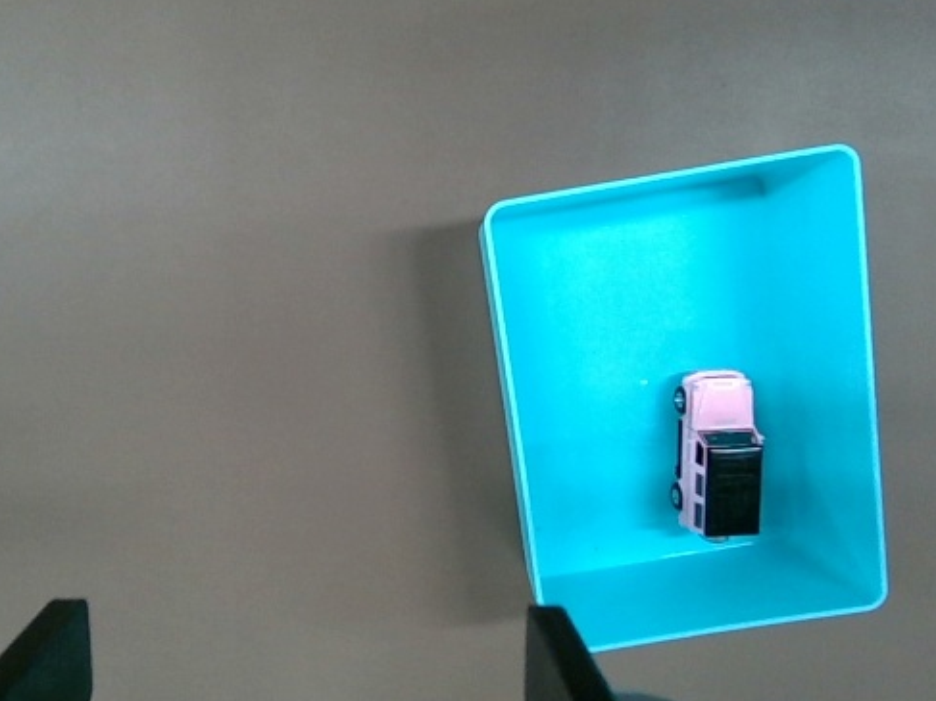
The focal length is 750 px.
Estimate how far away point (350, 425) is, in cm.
57.6
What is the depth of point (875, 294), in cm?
56.7
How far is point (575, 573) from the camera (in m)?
0.581
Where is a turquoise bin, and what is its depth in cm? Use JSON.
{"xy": [625, 285], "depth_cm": 56.5}
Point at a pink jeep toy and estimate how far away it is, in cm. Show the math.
Position in the image: (715, 490)
Opposite edges: (715, 538), (719, 371)
Size in pixels = sqrt((719 - 715)^2 + (538 - 371)^2) = 167 px
Real size: about 12.0 cm
Distance from the camera = focal length * real size / size in pixels = 750 * 12.0 / 167 = 53.9 cm
